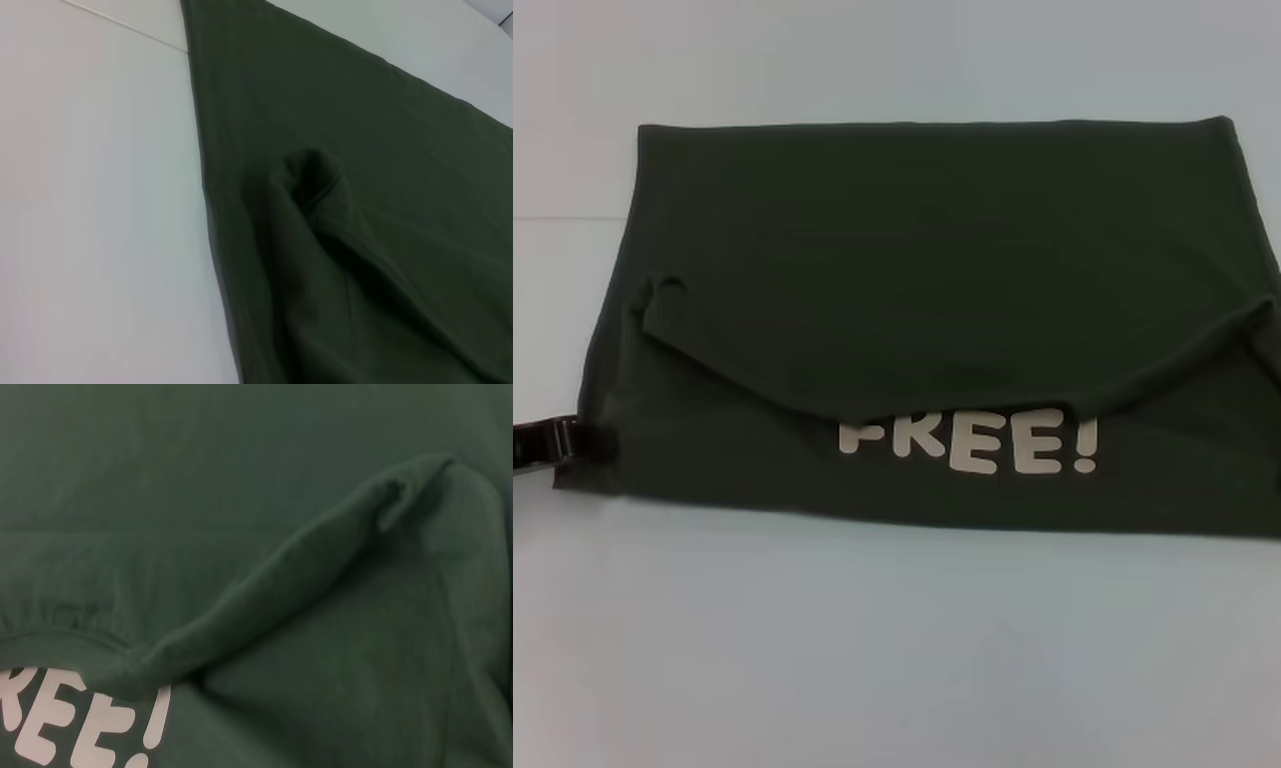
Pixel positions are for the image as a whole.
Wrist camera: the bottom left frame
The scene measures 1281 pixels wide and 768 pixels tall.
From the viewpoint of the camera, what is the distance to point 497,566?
0.235m

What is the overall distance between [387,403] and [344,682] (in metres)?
0.147

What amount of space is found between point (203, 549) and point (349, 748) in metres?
0.138

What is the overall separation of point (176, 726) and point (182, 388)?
0.741 feet

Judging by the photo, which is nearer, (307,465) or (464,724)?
(464,724)

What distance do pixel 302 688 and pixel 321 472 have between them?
114 mm

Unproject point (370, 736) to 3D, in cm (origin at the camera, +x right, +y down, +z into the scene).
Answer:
(4.3, 6.1, 22.7)

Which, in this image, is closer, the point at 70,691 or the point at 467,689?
the point at 467,689

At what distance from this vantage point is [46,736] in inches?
12.37

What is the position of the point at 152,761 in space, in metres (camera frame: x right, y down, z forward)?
(-0.047, 0.085, 0.275)

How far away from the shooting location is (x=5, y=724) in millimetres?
334

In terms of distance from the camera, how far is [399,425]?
29.5 centimetres

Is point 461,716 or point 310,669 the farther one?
point 310,669

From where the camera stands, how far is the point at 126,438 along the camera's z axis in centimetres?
40.3

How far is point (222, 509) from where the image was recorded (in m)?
0.329

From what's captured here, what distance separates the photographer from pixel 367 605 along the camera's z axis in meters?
0.254

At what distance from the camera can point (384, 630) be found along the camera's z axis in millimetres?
244

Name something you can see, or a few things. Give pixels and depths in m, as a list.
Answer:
- letters (34, 741): 0.317 m
- shirt (237, 500): 0.326 m
